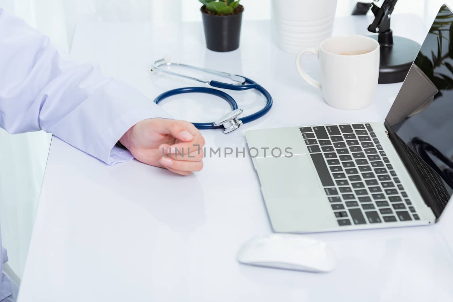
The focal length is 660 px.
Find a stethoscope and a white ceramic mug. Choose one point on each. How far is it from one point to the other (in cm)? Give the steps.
Stethoscope: at (237, 85), depth ≈ 105.7 cm
White ceramic mug: at (345, 70), depth ≈ 98.1 cm
Gap in the image plane ≈ 15.9 cm
Depth gap = 105.7 − 98.1 = 7.6 cm
Distance = √(gap in the image plane² + depth gap²) = √(15.9² + 7.6²) = 17.6 cm
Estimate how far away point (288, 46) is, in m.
1.203
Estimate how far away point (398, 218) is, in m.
0.803
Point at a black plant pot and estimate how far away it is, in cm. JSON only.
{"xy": [222, 30], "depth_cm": 118.2}
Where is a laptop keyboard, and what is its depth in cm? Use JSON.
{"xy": [357, 175], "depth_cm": 85.6}
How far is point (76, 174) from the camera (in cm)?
88.3
